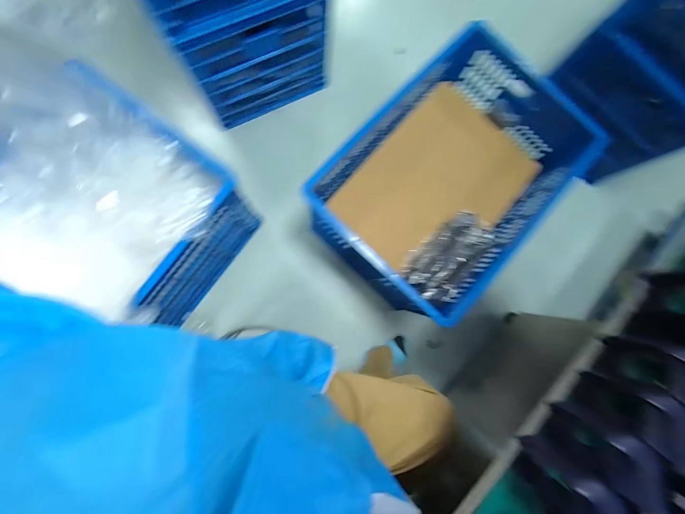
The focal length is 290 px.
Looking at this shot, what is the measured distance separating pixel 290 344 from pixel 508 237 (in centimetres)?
64.6

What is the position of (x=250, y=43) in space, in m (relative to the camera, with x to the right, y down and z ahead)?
(-0.255, -0.592, 0.796)

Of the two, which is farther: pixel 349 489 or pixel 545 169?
pixel 545 169

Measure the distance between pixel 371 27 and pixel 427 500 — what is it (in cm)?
162.0

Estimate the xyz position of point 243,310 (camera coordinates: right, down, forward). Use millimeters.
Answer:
(-370, 199, 1071)

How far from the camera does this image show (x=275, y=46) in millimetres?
844

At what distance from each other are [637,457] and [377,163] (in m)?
0.71

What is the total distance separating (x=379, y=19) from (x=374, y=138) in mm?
692

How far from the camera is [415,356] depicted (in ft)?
3.45

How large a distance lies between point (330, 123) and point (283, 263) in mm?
739

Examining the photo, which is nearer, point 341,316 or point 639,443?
point 639,443

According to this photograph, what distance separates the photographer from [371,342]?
1083 mm

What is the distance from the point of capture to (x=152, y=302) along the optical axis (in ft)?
2.34

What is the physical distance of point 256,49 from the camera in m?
0.82

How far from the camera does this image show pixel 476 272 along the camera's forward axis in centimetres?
73.9

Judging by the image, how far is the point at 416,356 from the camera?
1.05 metres

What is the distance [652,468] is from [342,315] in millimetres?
916

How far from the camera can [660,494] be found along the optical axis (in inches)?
9.26

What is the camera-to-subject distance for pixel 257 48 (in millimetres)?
822

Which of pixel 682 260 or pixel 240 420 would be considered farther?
pixel 682 260

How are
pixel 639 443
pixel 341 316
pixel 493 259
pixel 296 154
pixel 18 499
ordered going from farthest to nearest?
pixel 296 154 > pixel 341 316 > pixel 493 259 > pixel 639 443 > pixel 18 499

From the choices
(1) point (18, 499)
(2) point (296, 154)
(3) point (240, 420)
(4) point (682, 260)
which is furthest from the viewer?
(2) point (296, 154)

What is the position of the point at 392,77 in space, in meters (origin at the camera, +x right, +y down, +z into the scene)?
(0.211, -0.758, 1.214)
